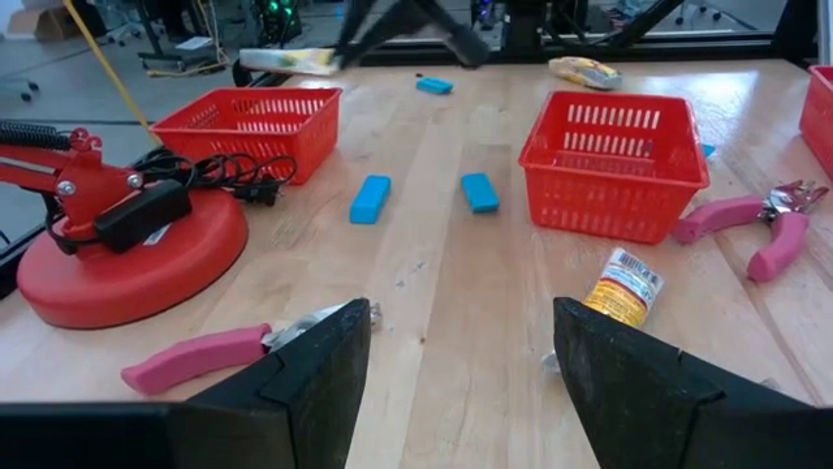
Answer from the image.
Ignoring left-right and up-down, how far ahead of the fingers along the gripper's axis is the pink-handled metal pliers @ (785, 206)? approximately 0.19 m
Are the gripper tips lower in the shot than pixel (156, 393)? no
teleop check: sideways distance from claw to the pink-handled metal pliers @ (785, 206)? right: 0.25 m
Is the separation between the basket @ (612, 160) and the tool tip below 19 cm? no
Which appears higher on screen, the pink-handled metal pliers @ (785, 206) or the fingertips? the pink-handled metal pliers @ (785, 206)
